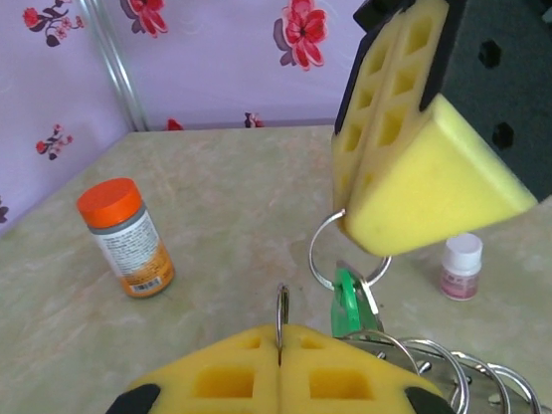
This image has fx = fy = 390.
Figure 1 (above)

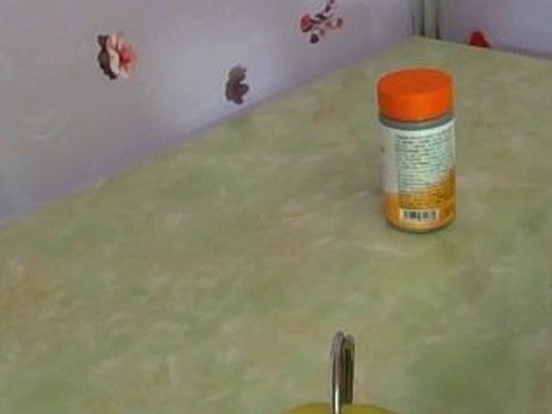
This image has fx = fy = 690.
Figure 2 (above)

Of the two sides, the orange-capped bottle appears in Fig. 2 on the right.
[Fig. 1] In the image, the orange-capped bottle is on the left.
